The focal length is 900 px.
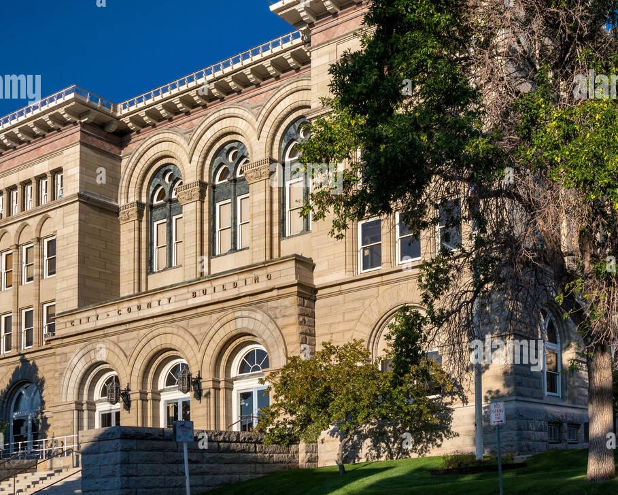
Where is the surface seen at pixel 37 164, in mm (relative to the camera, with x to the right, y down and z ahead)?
(-13794, -4190, 45313)

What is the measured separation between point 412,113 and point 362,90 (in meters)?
1.47

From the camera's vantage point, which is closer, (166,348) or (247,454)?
(247,454)

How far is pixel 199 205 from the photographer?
40.3 meters

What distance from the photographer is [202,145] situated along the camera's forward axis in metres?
40.8

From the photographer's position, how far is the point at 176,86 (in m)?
42.1

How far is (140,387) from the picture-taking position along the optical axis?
36.1m

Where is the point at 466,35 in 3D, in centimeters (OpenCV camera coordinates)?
(372, -501, 2099)

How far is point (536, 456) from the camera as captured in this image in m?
25.8

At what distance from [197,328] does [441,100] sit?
17.6 metres

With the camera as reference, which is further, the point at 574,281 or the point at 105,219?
the point at 105,219

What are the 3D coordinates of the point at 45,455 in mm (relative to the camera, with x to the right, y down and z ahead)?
(-11165, 8829, 38446)

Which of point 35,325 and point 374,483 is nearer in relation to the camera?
point 374,483

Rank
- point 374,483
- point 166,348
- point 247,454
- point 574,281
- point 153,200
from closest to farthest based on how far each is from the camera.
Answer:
point 574,281 → point 374,483 → point 247,454 → point 166,348 → point 153,200

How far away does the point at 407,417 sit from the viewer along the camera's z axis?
26313mm

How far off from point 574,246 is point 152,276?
25.0 meters

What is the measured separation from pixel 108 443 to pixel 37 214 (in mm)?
22717

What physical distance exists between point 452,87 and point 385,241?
43.0 feet

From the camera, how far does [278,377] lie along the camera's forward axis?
3033 cm

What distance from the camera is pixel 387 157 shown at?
18489 millimetres

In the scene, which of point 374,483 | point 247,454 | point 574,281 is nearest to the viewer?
point 574,281

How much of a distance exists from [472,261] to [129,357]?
19.9 metres

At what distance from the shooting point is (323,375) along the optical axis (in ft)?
88.6
